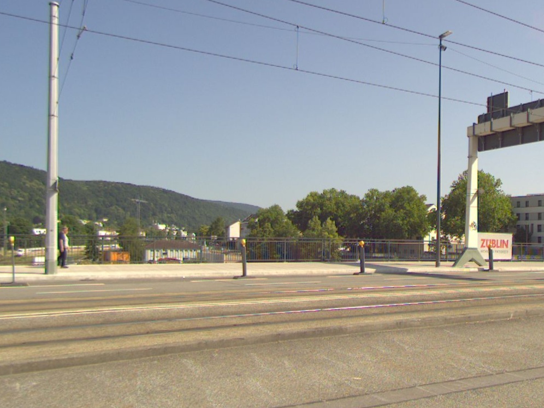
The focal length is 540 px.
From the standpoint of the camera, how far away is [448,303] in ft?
30.4

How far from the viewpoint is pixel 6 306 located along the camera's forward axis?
892cm

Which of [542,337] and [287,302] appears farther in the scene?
[287,302]

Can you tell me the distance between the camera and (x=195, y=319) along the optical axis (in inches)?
299

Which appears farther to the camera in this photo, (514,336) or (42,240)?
(42,240)

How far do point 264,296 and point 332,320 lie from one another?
2912 millimetres

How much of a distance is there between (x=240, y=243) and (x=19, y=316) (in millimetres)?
13389

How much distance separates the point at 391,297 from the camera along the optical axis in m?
10.2

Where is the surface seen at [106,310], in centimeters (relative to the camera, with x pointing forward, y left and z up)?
(842, 249, -156)

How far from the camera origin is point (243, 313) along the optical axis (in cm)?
799

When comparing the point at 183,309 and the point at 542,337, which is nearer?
the point at 542,337

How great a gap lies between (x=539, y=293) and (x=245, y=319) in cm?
705

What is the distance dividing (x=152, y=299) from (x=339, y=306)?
3462 millimetres

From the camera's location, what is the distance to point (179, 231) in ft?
89.6

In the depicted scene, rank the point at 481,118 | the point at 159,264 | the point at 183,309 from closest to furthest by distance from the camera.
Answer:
the point at 183,309 → the point at 159,264 → the point at 481,118

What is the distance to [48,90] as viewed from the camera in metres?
21.1

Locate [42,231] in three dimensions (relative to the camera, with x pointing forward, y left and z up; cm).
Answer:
(2498, 1007, -120)

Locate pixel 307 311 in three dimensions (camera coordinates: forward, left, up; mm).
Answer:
(8432, -570, -1628)

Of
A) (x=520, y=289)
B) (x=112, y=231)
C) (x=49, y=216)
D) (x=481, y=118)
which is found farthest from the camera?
(x=481, y=118)

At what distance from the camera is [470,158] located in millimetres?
29653

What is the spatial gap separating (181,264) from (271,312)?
624 inches

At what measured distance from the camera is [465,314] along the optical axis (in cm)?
848

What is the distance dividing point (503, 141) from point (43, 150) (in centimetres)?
2212
